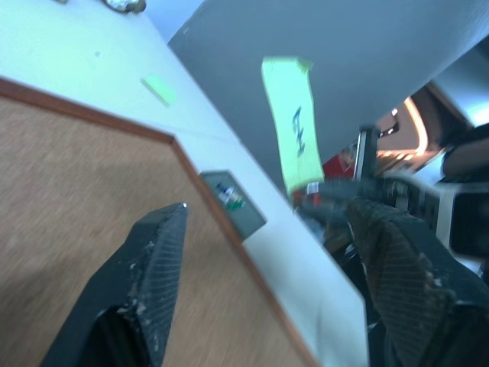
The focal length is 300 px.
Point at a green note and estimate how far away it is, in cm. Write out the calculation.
Pixel: (155, 83)
Edge pixels: (148, 76), (174, 101)
Apparent size = √((174 - 148)² + (101 - 76)²) = 36 px
Actual size ≈ 5.5 cm
Distance = focal length · actual size / apparent size = 300 · 5.5 / 36 = 45.8 cm
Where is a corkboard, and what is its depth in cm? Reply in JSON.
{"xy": [79, 181], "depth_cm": 18.8}
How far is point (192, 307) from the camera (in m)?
0.192
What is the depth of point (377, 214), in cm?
8.5
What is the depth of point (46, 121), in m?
0.200
